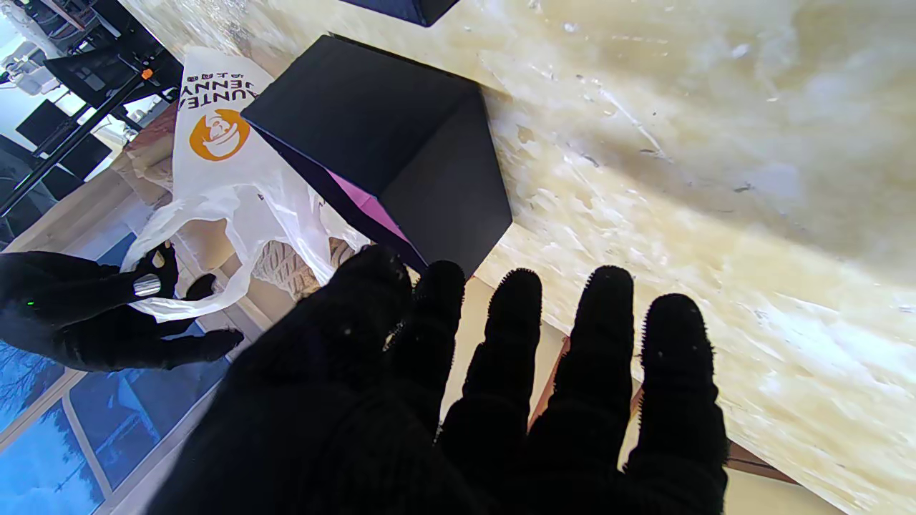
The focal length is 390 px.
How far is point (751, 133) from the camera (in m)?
0.12
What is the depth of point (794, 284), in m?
0.16
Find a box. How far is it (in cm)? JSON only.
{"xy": [401, 150], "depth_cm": 18.4}
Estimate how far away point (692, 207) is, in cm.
16.3
